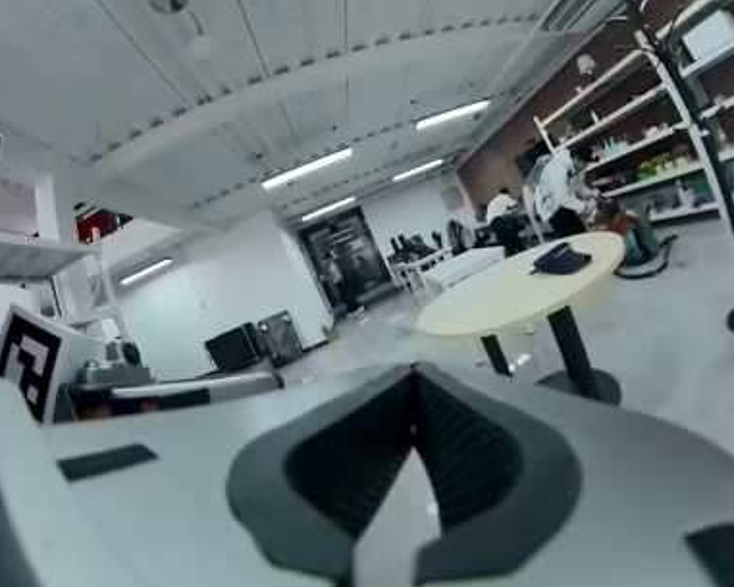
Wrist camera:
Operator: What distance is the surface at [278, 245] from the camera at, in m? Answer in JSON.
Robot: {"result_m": 5.45}
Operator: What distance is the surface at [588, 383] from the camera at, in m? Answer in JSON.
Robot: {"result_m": 1.03}
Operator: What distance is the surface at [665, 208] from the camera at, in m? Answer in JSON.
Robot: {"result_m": 2.18}
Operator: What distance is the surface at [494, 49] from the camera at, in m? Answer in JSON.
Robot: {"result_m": 2.55}
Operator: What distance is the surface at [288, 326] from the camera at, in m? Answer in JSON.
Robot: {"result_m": 5.48}
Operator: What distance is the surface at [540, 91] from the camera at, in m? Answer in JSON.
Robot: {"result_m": 3.40}
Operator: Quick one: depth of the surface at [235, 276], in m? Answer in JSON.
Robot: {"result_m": 5.46}
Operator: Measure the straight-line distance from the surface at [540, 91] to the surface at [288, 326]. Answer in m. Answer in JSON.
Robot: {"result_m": 6.03}
